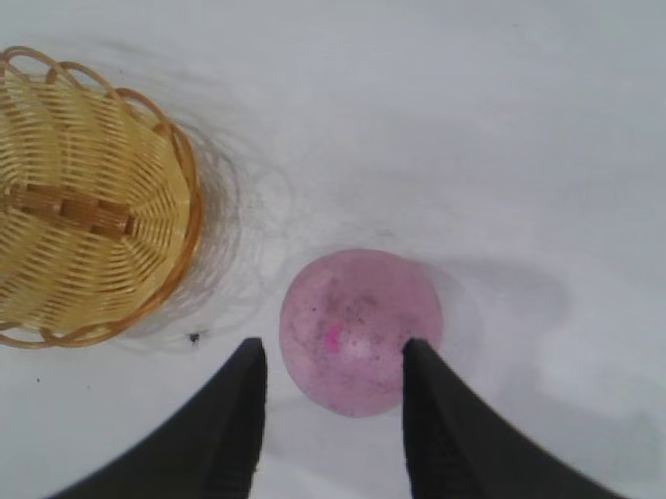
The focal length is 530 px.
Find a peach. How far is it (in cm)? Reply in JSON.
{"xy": [361, 331], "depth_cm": 19.8}
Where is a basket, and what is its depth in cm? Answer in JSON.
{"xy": [88, 199], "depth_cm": 25.7}
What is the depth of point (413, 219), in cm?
22.6
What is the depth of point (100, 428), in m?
0.243
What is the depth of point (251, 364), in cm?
10.4
